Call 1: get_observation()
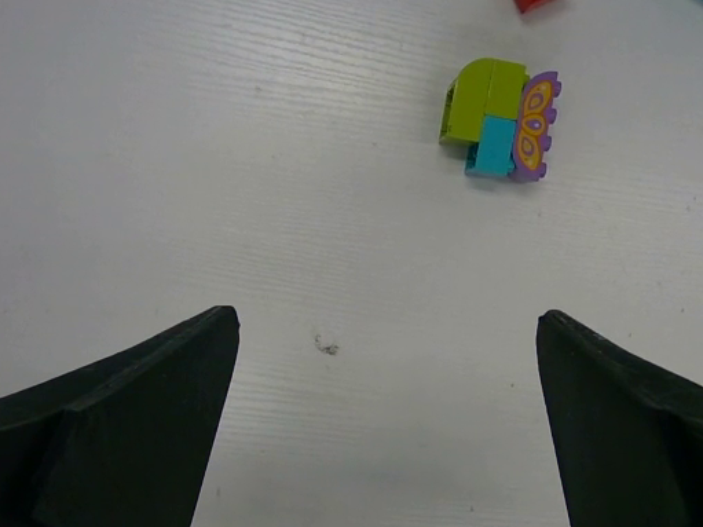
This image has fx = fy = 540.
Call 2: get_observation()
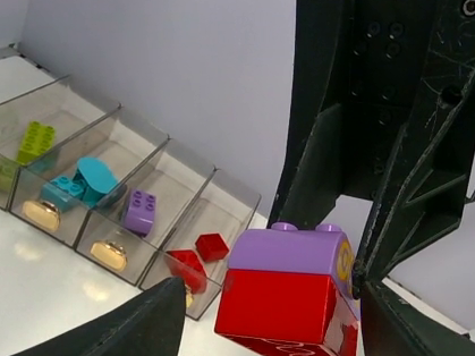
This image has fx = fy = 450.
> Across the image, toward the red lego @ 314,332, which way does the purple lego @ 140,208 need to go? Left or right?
right
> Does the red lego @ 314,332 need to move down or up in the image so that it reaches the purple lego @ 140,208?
up
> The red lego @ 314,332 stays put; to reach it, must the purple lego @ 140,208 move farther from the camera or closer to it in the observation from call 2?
closer
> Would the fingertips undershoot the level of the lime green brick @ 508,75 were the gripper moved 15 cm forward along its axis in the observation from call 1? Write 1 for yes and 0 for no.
1
